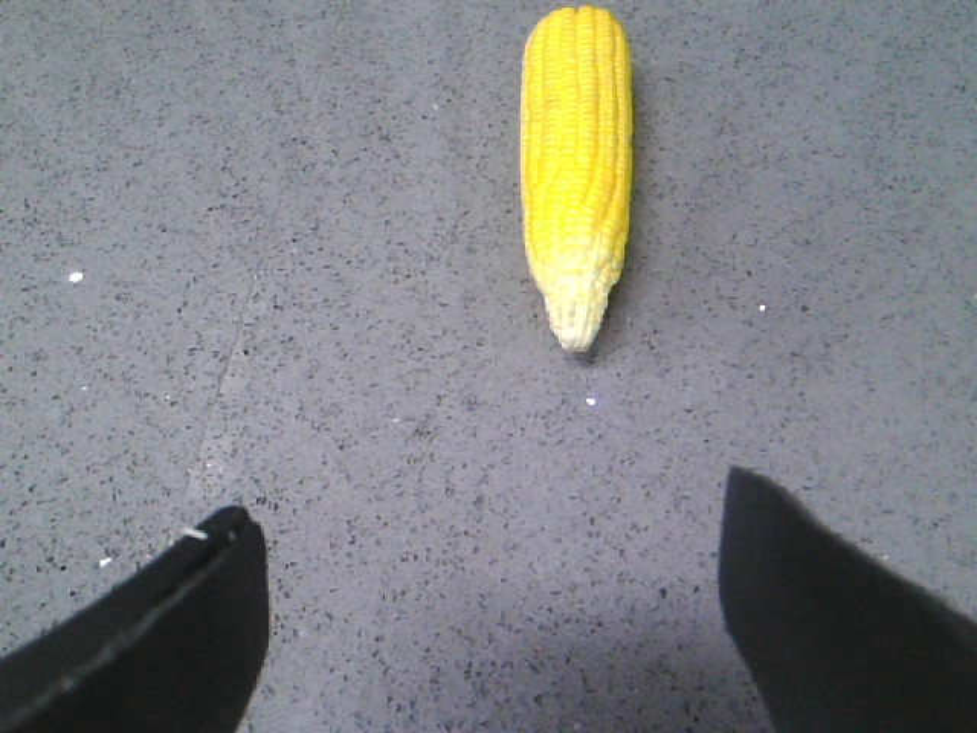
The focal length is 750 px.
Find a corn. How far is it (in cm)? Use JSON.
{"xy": [574, 164], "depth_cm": 30.4}
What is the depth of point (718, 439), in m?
0.288
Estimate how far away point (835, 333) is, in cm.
31.3
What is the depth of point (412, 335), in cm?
31.5
